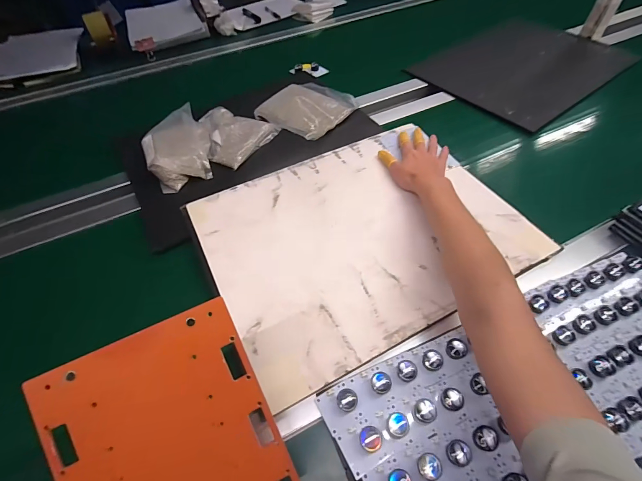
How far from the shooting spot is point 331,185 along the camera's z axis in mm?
572

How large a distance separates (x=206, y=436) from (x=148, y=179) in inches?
18.66

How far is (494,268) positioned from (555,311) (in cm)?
16.3

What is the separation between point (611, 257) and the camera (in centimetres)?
47.4

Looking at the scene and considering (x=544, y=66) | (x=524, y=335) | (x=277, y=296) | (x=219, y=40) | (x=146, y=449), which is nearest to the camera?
(x=146, y=449)

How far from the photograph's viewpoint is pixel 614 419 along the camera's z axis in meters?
0.34

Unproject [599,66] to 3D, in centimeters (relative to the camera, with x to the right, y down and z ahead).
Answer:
(69.8, -43.6, 81.2)

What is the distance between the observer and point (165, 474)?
0.26 m

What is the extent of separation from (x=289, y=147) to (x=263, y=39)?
467 mm

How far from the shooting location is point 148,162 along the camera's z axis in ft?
1.92

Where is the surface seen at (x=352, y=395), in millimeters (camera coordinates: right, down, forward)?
(36, 177, 368)

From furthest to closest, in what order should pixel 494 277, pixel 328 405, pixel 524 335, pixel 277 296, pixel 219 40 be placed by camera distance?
pixel 219 40
pixel 277 296
pixel 328 405
pixel 494 277
pixel 524 335

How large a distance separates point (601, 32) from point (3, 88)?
1.57 metres

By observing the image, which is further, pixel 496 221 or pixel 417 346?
pixel 496 221

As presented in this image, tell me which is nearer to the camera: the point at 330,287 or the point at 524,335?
the point at 524,335

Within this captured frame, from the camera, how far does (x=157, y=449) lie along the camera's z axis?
26.0cm

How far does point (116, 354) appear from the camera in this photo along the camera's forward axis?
267 millimetres

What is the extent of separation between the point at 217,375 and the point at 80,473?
0.12m

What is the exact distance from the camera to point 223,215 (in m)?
0.54

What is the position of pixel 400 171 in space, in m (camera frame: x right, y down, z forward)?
(0.139, -0.120, 0.563)

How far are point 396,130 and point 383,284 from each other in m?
0.36

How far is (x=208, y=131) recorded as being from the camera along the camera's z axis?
25.69 inches

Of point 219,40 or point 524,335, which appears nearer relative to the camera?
point 524,335
